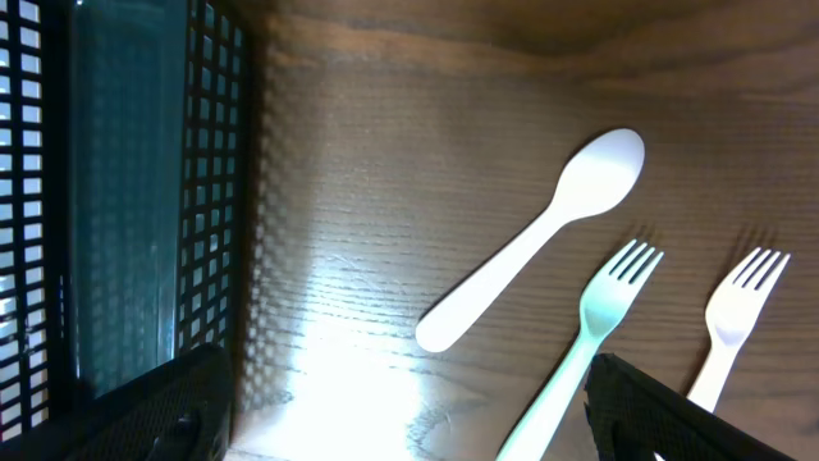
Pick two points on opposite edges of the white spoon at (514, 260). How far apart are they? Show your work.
Physical span: about 16.2 cm
Edges: (426, 349), (639, 136)
Span in the image = sqrt((639 - 426)^2 + (349 - 136)^2) = 301 px
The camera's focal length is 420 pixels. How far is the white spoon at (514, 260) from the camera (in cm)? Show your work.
Depth = focal length * physical span / span in the image = 420 * 16.2 / 301 = 22.6 cm
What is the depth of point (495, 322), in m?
0.235
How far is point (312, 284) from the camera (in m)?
0.240
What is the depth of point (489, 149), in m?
0.220
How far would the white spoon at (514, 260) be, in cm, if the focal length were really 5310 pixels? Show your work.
Depth = focal length * physical span / span in the image = 5310 * 16.2 / 301 = 285.8 cm
